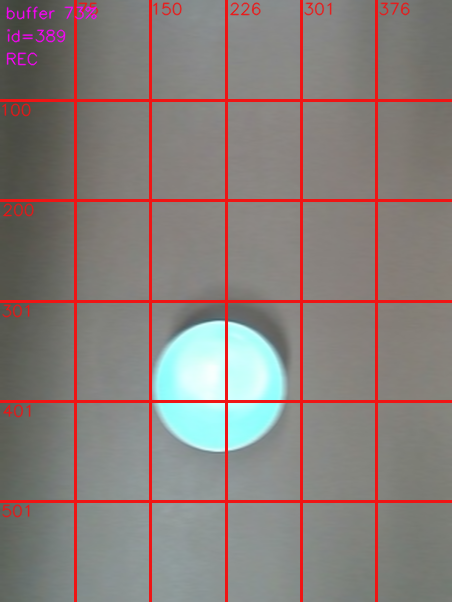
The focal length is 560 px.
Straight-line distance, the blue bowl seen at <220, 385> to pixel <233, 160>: 221 mm.
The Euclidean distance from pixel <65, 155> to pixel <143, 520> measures 371 mm.
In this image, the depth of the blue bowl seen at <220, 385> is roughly 562 mm.
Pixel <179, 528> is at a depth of 585 mm.
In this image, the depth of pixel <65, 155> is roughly 551 mm.
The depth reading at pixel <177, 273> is 558 mm.
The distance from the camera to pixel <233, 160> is 544 mm.
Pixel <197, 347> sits 554 mm from the camera.
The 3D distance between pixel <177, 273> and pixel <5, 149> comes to 208 mm.
